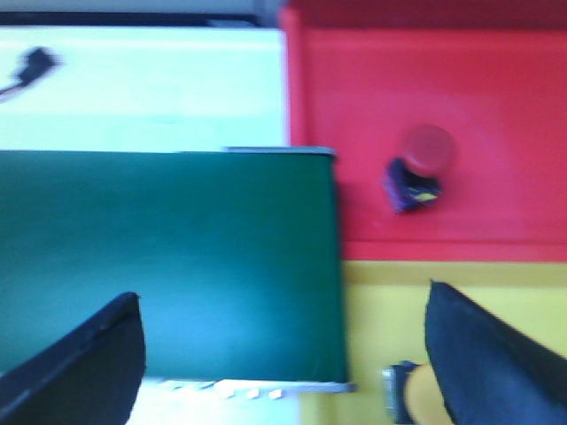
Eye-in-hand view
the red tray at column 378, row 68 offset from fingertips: Right: 8.8 cm / up: 4.4 cm / forward: 34.1 cm.
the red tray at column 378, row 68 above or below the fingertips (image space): Above.
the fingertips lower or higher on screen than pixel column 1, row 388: Higher.
